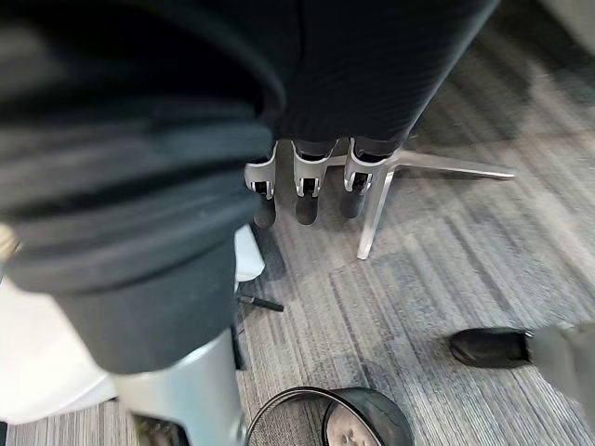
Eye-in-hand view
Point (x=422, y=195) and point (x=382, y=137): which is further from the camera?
It's point (x=422, y=195).

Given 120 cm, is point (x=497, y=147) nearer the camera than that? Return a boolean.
True

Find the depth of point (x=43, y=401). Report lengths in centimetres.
Point (x=43, y=401) sits about 52.9 cm away.

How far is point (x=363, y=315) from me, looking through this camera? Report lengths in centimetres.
61.9 cm, roughly.

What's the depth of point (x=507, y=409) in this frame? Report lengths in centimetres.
That's 46.3 cm.

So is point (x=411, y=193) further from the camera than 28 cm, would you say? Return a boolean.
True

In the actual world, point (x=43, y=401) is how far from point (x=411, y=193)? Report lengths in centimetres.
The distance is about 85.8 cm.

